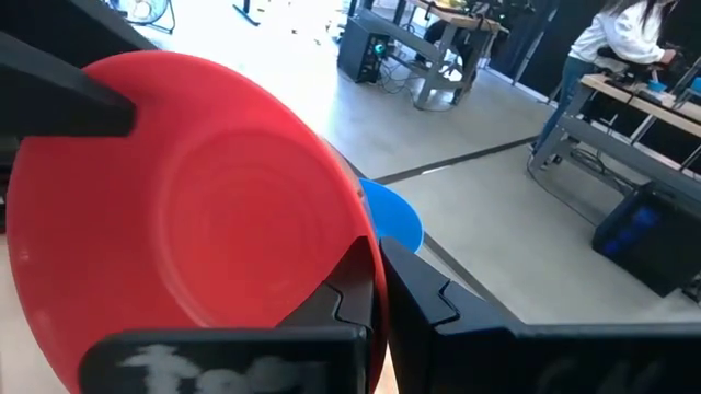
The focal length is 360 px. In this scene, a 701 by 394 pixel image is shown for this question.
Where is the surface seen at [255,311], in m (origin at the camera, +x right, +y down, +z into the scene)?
(-0.038, 0.048, 0.145)

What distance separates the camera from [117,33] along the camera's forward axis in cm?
10.7

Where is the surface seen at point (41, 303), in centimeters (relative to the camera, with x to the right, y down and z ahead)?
(-11.0, 3.9, 12.6)

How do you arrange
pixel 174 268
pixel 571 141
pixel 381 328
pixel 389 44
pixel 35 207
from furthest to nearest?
pixel 389 44 → pixel 571 141 → pixel 174 268 → pixel 35 207 → pixel 381 328

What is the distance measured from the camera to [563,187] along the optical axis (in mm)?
2883

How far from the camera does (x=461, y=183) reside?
254.2cm

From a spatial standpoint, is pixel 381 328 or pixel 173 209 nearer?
pixel 381 328

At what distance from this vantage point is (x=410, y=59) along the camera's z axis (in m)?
3.61

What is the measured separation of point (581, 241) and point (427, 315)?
2.77 m

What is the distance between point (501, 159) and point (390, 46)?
5.025 ft

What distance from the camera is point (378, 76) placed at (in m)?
3.64

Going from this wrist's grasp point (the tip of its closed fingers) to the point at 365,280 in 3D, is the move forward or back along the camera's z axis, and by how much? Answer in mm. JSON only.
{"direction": "back", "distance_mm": 33}

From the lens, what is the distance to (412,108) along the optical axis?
134.14 inches

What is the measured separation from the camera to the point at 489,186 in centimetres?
261.4

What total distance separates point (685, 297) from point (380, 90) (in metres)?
2.81

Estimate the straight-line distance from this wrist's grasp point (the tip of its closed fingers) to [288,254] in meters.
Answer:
0.05

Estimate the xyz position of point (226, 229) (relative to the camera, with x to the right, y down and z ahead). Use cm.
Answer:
(-4.9, 1.4, 14.2)

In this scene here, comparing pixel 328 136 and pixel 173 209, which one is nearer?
pixel 173 209

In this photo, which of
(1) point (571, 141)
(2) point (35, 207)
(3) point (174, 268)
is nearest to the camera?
(2) point (35, 207)

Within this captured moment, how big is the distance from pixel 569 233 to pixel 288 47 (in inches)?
128.06

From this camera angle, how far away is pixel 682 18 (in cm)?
264.0

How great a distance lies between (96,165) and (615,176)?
10.546 ft

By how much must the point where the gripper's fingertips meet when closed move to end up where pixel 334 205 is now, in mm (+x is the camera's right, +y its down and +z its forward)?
(-15, -15, 17)

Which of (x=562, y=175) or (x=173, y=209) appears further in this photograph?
(x=562, y=175)

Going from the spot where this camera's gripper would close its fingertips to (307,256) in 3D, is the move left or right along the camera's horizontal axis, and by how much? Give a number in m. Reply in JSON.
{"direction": "left", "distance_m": 0.026}

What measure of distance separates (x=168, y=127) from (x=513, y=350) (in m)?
0.12

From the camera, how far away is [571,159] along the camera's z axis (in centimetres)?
294.0
